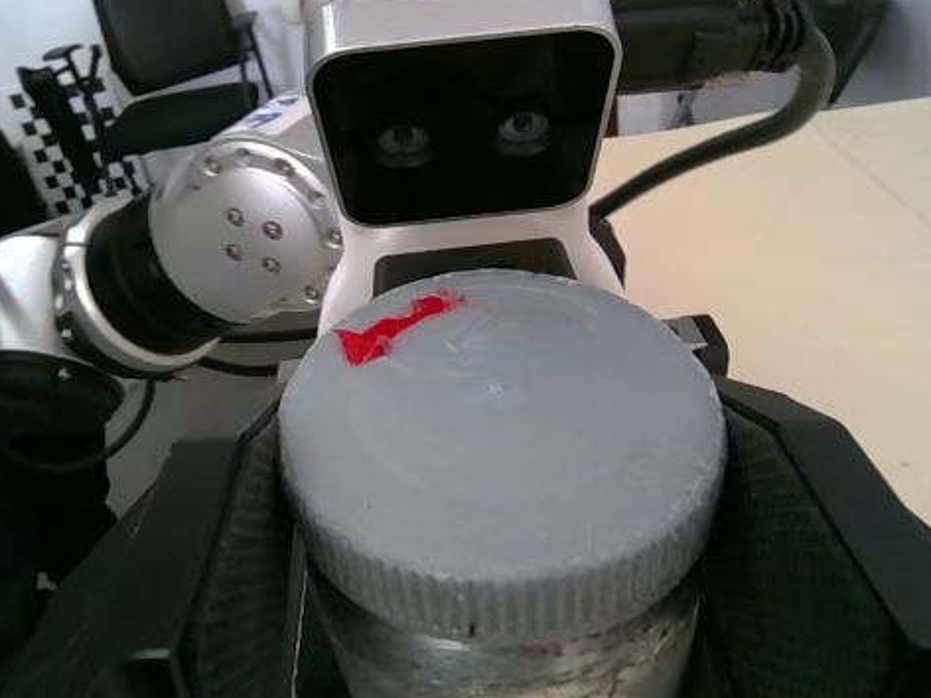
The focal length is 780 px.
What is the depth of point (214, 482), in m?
0.07
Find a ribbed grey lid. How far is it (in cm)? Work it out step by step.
Pixel: (503, 478)
Edge pixels: (283, 455), (724, 455)
Size in the image = 724 - 283 = 441 px
Physical size ≈ 4.3 cm
Distance from the camera = focal length · physical size / size in the image = 780 · 4.3 / 441 = 7.6 cm
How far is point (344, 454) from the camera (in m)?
0.08
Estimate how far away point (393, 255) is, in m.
0.14
